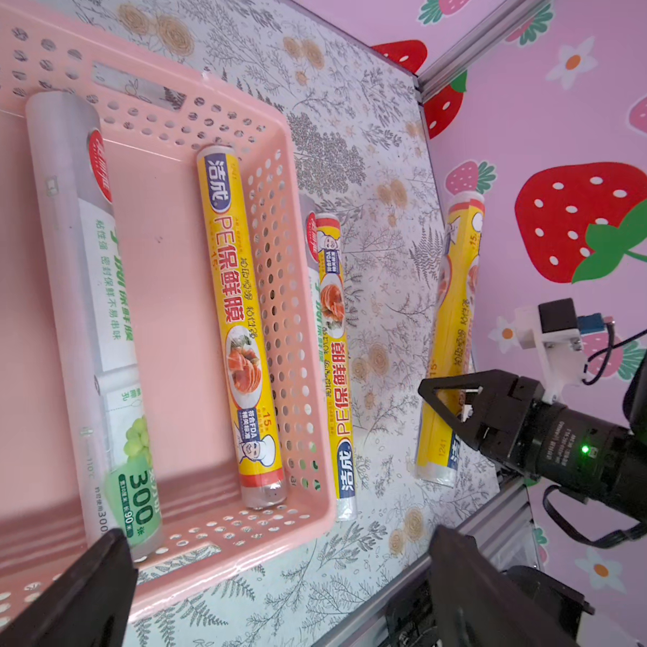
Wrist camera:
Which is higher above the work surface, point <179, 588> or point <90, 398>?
It's point <179, 588>.
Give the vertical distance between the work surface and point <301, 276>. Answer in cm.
Its height is 7.8 cm.
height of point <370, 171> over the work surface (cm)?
It's 0.0 cm up.
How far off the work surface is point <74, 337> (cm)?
Its height is 4.0 cm.
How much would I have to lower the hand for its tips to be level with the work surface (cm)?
I'd estimate 22.9 cm.
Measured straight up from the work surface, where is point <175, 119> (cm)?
Its height is 4.7 cm.
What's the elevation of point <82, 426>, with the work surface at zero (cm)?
Its height is 4.0 cm.
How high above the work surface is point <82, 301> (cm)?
It's 4.4 cm up.
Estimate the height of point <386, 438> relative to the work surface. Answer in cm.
Its height is 0.0 cm.
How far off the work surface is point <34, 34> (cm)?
Its height is 7.6 cm.
